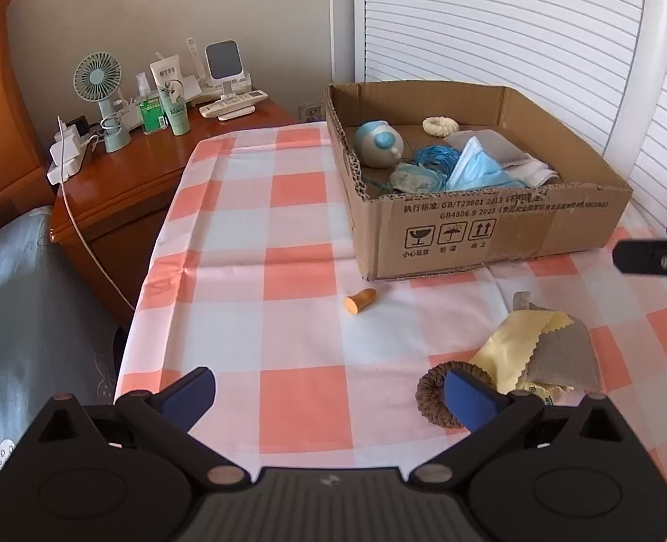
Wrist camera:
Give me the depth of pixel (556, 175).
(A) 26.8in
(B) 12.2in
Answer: B
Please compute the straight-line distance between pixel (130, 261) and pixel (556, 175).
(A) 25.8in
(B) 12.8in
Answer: A
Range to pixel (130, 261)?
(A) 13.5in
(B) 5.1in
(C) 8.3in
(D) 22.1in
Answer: D
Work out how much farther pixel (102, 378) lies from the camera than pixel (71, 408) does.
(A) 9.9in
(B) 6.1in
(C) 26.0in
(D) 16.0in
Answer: D
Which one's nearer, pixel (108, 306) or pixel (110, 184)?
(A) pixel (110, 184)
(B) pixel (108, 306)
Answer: A
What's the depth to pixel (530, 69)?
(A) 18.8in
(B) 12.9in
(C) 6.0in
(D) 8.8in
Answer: A
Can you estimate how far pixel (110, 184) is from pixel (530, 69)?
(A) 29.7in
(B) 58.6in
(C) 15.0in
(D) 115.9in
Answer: A
